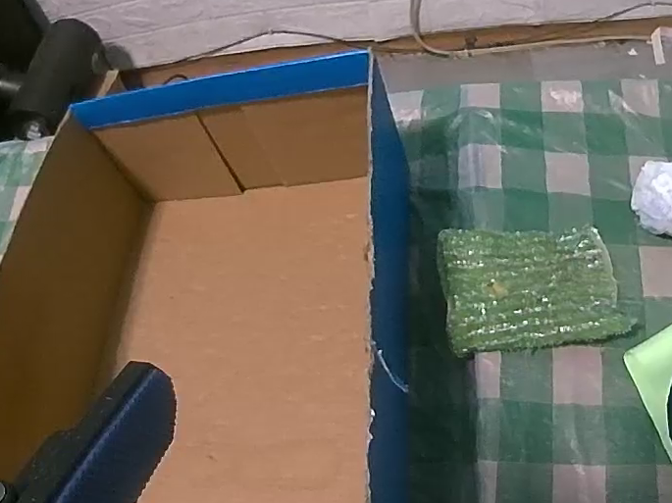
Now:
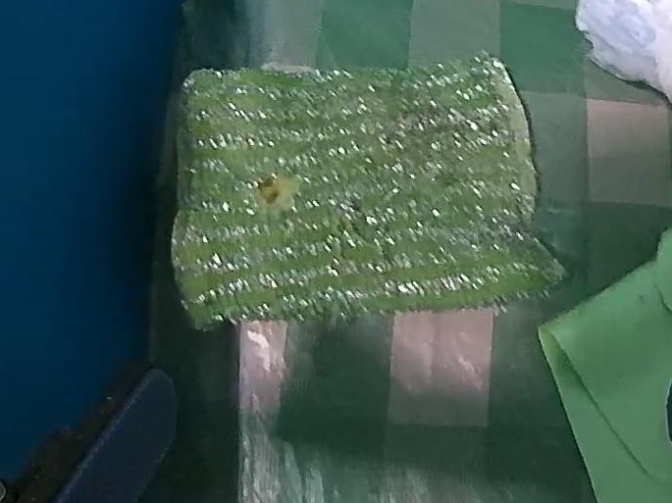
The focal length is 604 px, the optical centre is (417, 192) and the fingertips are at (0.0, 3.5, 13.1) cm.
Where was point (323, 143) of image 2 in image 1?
[517, 266]
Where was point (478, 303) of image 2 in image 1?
[597, 336]
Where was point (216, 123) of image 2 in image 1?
[461, 255]
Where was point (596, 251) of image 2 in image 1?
[649, 319]
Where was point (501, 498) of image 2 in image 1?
[614, 445]
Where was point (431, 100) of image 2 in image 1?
[564, 246]
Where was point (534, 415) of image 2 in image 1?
[625, 400]
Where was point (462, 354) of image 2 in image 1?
[588, 369]
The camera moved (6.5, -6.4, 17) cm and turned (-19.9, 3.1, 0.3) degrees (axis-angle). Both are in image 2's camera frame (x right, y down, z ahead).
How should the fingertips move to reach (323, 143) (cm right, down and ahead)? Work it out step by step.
Match in image 1: (517, 266)
Lens distortion: small
Without the rotation = (517, 266) rotated by (19.9, -3.1, -0.3) degrees = (485, 53)
Shift in x = 485 − 323 = 162 px
Pixels from centre = 485 − 417 = 68 px
Depth = (focal length × move right − pixels from centre × move ahead) ÷ shift = (604 × 6.5 − 68 × 17) ÷ 162 = (3926 − 1156) ÷ 162 = 2770 ÷ 162 = 17.1 cm
Right of the camera = (x − centre x) × depth ÷ focal length = (323 − 417) × 17.1 ÷ 604 = -2.7 cm
Down from the camera = (y − centre y) × depth ÷ focal length = (143 − 192) × 17.1 ÷ 604 = -1.4 cm
From the fingertips = (right, down, depth) − fingertips = (-2.7, -1.4, 17.1) − (0.0, 3.5, 13.1) = (-2.7, -4.9, 4.0) cm
Between the fingers? no
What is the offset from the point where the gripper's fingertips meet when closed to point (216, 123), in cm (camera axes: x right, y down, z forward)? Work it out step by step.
Match in image 1: (461, 255)
Lens distortion: small
Without the rotation = (461, 255) rotated by (19.9, -3.1, -0.3) degrees = (428, 42)
Shift in x = 428 − 216 = 212 px
Pixels from centre = 428 − 417 = 11 px
Depth = (focal length × move right − pixels from centre × move ahead) ÷ shift = (604 × 6.5 − 11 × 17) ÷ 212 = (3926 − 187) ÷ 212 = 3739 ÷ 212 = 17.6 cm
Right of the camera ≈ -6.1 cm
Down from the camera ≈ -2.1 cm
From the fingertips = (right, down, depth) − fingertips = (-6.1, -2.1, 17.6) − (0.0, 3.5, 13.1) = (-6.1, -5.6, 4.5) cm
Between the fingers? no
